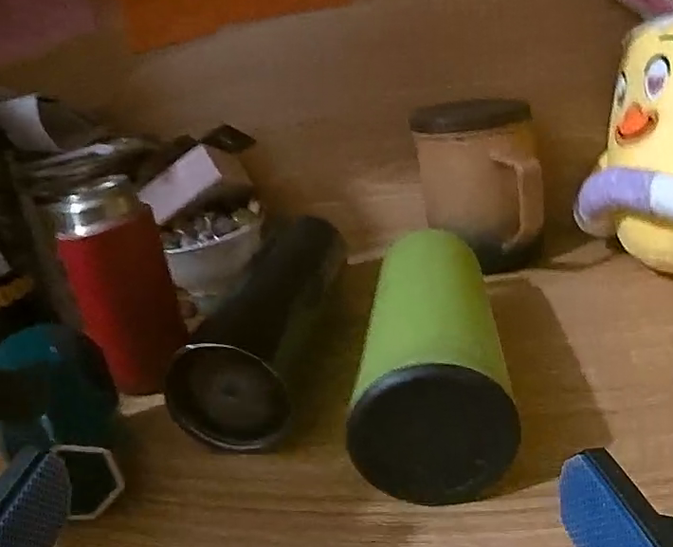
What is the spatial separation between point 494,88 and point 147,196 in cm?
29.7

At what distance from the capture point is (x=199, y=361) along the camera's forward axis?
0.265 meters

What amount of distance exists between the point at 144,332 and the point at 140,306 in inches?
0.63

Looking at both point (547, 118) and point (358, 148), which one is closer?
point (547, 118)

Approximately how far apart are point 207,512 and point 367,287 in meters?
0.238

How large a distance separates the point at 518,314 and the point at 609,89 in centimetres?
21.8

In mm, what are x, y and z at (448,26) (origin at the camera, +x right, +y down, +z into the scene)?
(91, -199, 435)

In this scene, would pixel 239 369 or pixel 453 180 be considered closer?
pixel 239 369

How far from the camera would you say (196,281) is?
445 millimetres

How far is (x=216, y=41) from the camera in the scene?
0.476 meters

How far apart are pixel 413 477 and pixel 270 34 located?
38.6cm

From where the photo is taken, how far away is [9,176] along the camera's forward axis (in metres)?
0.400

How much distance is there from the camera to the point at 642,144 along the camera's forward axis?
1.052 feet

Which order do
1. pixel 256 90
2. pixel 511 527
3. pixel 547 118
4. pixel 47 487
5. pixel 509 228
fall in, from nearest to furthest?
pixel 47 487 < pixel 511 527 < pixel 509 228 < pixel 547 118 < pixel 256 90

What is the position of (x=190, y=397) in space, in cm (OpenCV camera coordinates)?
(-7.1, 6.1, 27.6)

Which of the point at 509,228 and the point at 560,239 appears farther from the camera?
the point at 560,239

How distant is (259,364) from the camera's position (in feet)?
0.857

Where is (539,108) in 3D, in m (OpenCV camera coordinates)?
(0.167, -0.135, 0.446)

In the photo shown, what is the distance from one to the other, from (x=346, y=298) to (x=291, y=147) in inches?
6.04

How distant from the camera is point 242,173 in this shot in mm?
498

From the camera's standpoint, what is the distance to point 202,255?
440 millimetres

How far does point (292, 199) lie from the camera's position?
20.46 inches

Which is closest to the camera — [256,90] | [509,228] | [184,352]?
[184,352]
